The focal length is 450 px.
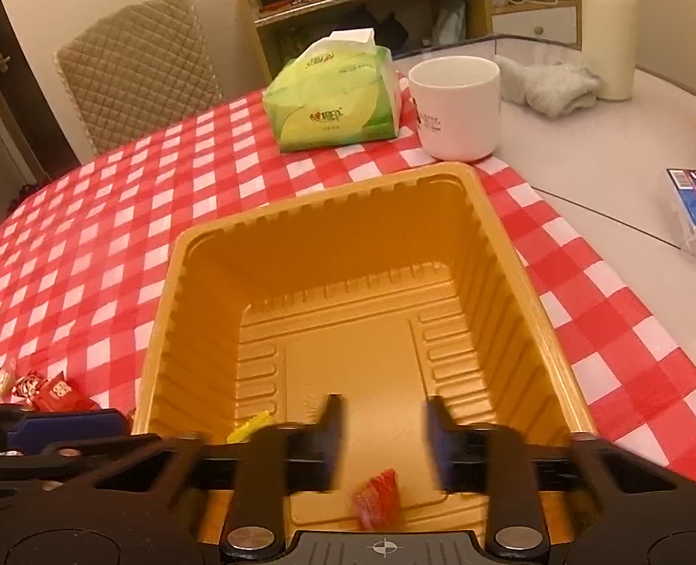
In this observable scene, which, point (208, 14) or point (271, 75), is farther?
point (208, 14)

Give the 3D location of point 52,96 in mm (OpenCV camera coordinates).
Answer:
(-1003, -626, 1204)

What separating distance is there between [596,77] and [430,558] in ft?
1.75

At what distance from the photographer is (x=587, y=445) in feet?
0.26

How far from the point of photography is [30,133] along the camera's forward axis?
256.7 centimetres

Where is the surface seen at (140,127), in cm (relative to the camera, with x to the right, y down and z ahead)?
(-60.8, -44.8, 117.5)

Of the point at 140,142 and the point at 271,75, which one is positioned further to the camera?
the point at 271,75

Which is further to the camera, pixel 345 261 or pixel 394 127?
pixel 394 127

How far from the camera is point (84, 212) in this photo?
559 mm

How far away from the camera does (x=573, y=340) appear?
25.4 centimetres

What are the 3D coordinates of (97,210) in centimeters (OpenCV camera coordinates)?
(-33.6, -9.8, 54.2)

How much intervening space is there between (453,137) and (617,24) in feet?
0.85

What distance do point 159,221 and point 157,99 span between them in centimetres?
87.3

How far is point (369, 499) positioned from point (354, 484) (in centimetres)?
2.2

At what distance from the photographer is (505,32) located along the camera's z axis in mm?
1045

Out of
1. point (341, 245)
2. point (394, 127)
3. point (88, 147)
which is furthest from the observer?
point (88, 147)

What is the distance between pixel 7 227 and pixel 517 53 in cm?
88.6

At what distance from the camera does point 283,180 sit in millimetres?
462

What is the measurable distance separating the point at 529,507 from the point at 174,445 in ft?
0.23

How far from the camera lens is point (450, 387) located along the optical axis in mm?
259

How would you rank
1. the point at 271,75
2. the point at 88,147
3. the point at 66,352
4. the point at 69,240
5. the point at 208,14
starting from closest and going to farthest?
the point at 66,352 → the point at 69,240 → the point at 271,75 → the point at 208,14 → the point at 88,147

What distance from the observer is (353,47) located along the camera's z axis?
432 mm

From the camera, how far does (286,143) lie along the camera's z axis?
48.7cm
